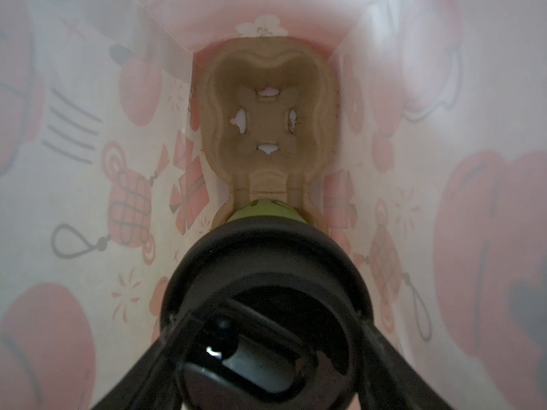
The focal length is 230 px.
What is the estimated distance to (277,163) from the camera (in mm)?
185

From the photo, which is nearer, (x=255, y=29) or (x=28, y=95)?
(x=28, y=95)

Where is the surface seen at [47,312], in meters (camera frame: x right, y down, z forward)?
(-0.072, 0.032, 0.074)

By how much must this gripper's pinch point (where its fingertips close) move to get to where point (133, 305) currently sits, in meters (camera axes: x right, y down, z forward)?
(-0.069, 0.001, 0.021)

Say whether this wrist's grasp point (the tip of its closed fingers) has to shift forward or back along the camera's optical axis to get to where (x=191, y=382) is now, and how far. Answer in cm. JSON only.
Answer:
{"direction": "back", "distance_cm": 2.3}

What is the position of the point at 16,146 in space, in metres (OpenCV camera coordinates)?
(-0.072, -0.016, 0.062)

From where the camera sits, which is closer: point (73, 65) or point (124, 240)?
point (73, 65)

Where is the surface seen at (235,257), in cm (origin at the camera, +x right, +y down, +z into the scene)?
(-1.3, 1.7, 8.0)

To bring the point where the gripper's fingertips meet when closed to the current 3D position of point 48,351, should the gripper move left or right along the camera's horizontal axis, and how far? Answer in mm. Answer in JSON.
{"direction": "left", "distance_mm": 69}

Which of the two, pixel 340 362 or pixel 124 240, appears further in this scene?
pixel 124 240

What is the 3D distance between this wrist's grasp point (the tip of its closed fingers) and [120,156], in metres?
0.096

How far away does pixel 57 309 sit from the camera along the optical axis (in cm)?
7.7

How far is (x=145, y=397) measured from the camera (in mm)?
57

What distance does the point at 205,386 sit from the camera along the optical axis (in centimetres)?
7.4

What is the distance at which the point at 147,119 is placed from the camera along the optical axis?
0.402 ft

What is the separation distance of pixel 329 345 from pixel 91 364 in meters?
0.093

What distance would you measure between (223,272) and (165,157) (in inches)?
3.93

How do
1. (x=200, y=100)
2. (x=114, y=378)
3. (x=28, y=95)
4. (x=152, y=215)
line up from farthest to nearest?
(x=200, y=100) → (x=152, y=215) → (x=114, y=378) → (x=28, y=95)

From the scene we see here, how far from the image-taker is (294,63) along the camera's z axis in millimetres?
158

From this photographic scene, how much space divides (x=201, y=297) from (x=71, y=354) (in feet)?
0.183

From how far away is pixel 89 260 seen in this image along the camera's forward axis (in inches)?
3.55

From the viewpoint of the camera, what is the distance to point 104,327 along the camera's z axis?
0.324 feet

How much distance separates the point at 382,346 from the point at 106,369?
111 millimetres

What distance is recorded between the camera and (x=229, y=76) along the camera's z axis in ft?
0.528

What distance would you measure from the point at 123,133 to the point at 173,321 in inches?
3.20

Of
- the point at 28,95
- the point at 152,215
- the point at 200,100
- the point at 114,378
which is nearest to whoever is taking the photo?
the point at 28,95

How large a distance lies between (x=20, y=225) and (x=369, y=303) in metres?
0.114
